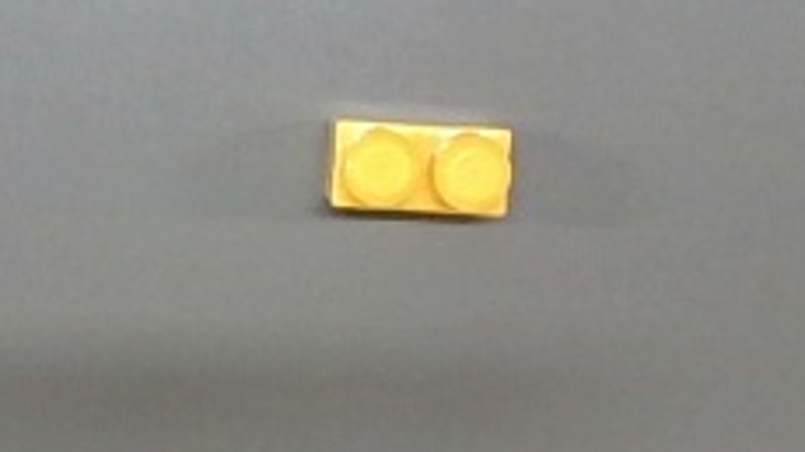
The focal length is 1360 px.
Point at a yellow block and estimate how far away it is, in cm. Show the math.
Location: (386, 166)
Endpoints: (330, 164), (508, 173)
Span in pixels = √((508 − 330)² + (173 − 164)²) = 178 px
True span ≈ 6.2 cm
Distance from the camera = focal length × true span ÷ span in pixels = 1360 × 6.2 ÷ 178 = 47.4 cm
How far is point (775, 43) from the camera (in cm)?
51.4
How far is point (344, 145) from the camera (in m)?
0.480
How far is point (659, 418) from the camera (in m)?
0.530
